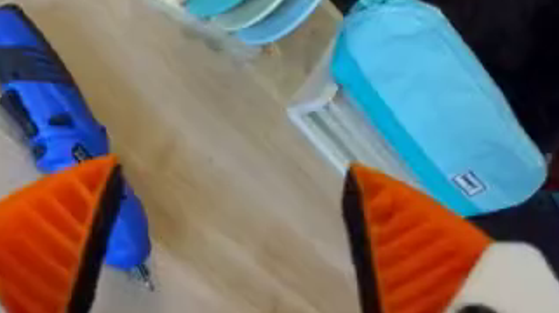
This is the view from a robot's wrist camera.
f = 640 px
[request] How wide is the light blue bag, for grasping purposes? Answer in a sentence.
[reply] The breadth of the light blue bag is about 10.1 centimeters.
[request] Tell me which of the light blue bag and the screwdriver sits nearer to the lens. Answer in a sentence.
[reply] Between the light blue bag and the screwdriver, the one more in the foreground is the screwdriver.
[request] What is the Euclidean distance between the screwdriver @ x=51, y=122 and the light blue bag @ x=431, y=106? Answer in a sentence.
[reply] Taking depth into account, the screwdriver and the light blue bag are 31.0 centimeters apart.
